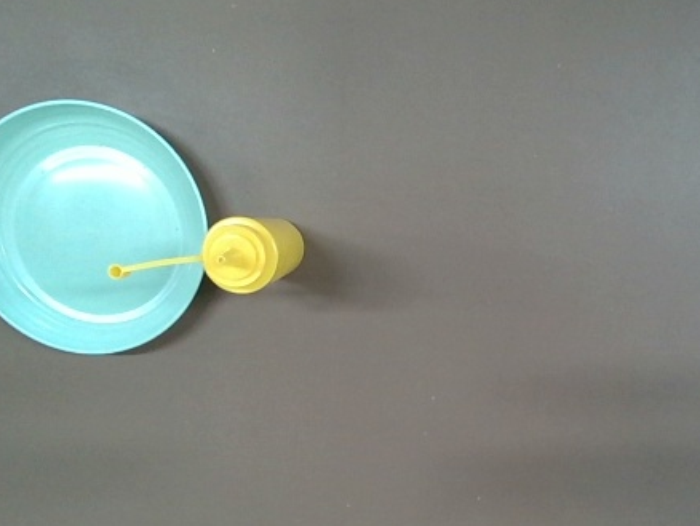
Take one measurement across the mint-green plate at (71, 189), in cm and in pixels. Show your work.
Actual span: about 19.9 cm
Edge pixels: (80, 101), (80, 352)
Apparent span = 352 - 101 = 251 px
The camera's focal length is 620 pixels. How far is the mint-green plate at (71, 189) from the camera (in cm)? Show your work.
Depth = focal length * actual span / apparent span = 620 * 19.9 / 251 = 49.2 cm
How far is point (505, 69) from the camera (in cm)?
49.9
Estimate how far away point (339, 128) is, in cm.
50.4
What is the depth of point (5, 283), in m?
0.505
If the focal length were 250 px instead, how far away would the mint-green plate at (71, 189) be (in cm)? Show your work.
Depth = focal length * actual span / apparent span = 250 * 19.9 / 251 = 19.8 cm
